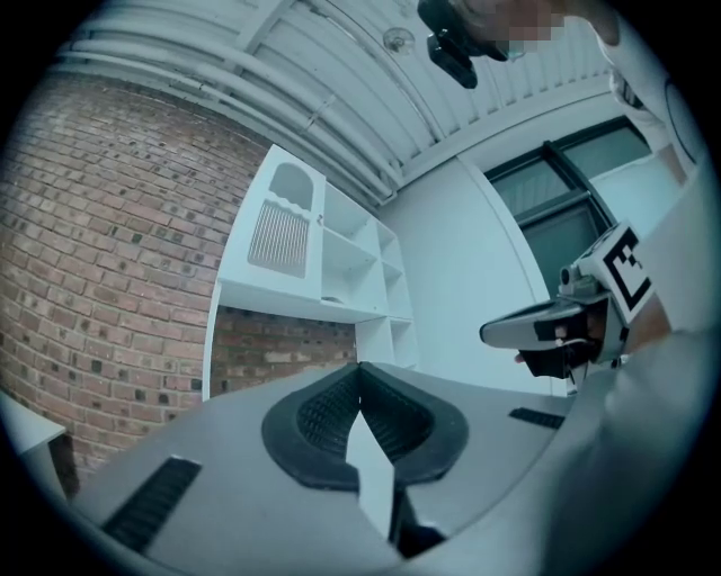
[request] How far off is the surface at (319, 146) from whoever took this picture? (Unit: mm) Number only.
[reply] 1117
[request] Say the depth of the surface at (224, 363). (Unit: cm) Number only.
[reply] 49.4
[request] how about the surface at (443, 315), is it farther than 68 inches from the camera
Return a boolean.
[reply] false
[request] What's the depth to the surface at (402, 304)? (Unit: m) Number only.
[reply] 1.084
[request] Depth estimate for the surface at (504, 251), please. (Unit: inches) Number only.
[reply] 38.1
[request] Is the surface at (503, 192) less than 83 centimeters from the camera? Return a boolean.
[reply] false
